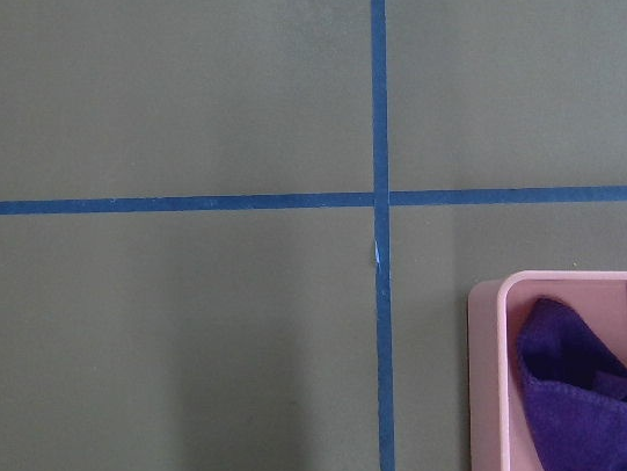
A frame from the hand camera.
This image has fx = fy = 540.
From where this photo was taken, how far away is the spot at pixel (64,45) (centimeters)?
39.1 cm
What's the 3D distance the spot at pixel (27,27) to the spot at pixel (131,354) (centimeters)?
25.6 cm
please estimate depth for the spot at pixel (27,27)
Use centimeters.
39.3 cm
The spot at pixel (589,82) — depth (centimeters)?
37.2 cm
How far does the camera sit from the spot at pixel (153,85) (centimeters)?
38.7 cm
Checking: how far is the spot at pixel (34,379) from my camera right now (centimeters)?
38.2 cm
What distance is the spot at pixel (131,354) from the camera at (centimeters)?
37.9 cm
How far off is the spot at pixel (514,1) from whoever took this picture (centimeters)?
37.6 cm
